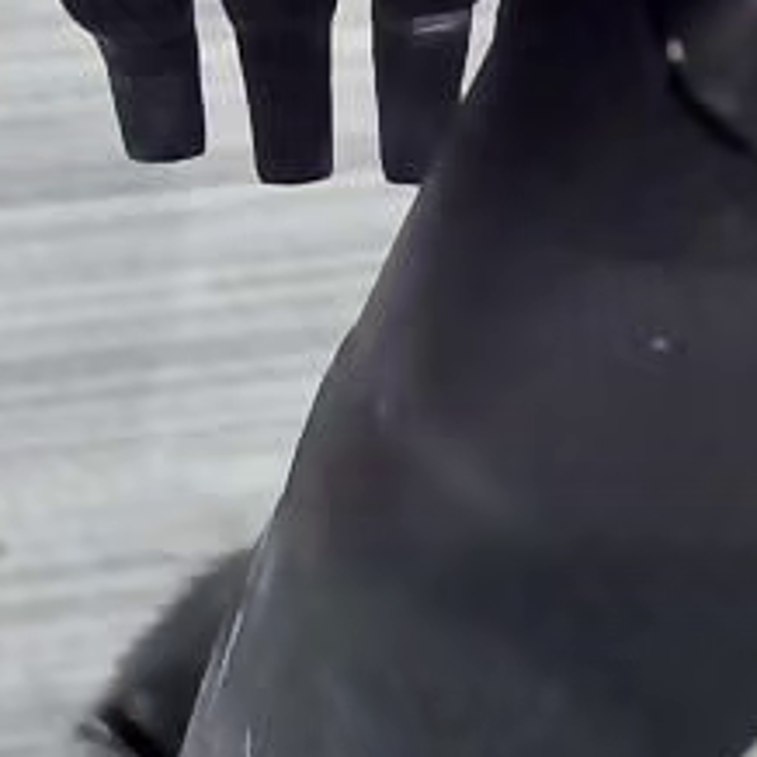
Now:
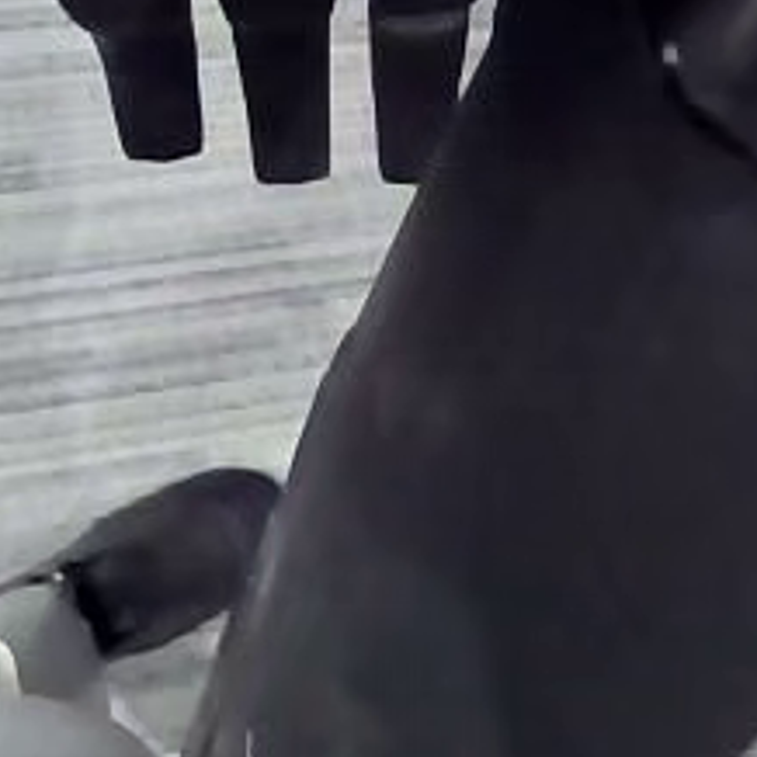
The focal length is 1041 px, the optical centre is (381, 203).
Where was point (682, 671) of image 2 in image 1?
on the gripper
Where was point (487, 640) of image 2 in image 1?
on the gripper
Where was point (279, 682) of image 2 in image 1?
on the gripper
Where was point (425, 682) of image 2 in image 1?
on the gripper
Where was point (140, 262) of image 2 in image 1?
hidden
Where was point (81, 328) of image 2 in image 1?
hidden
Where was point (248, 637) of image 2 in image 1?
on the gripper
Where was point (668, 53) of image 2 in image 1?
on the gripper
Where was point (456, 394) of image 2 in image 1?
on the gripper
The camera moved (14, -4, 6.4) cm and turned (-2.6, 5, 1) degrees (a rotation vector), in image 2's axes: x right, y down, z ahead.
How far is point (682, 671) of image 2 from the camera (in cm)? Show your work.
In image 1: it moves with the camera, so can't triangulate
Depth ~ 6.9 cm
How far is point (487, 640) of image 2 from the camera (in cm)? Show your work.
In image 1: it moves with the camera, so can't triangulate
Depth ~ 7.4 cm
